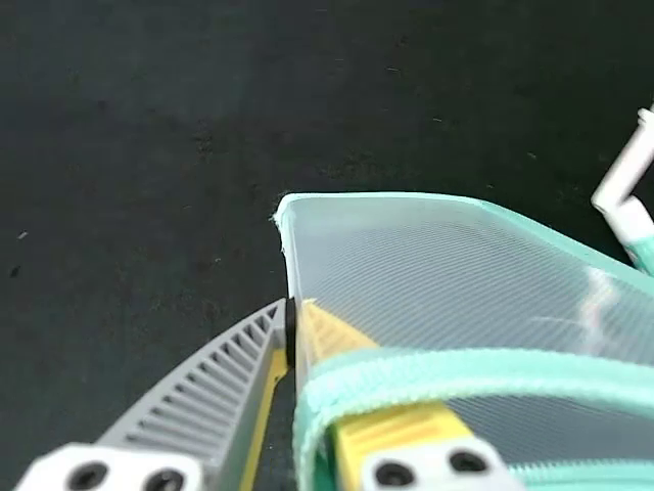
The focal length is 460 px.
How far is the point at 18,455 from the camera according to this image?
0.29m

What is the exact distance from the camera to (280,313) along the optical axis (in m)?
0.12

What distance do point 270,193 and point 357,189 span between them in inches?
2.22

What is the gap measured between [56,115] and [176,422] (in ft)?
0.95

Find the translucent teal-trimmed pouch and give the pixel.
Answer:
(460, 298)

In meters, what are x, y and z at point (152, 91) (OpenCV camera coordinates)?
(-0.108, -0.098, 0.309)

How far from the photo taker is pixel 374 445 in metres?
0.08

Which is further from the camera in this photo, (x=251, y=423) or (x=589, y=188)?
(x=589, y=188)

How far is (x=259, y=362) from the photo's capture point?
0.10 metres

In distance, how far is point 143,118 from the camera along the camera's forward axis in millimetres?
308

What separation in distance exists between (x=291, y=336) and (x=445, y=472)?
0.185 ft

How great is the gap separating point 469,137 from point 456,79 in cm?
4.0

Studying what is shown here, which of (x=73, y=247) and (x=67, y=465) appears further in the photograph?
(x=73, y=247)

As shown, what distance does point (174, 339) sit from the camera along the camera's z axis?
294 millimetres

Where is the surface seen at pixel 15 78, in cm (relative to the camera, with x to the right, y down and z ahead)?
(-20.2, -10.9, 31.3)

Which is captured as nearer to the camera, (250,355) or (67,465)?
(67,465)

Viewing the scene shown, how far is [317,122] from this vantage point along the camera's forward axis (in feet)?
1.00

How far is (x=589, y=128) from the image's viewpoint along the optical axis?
300 mm
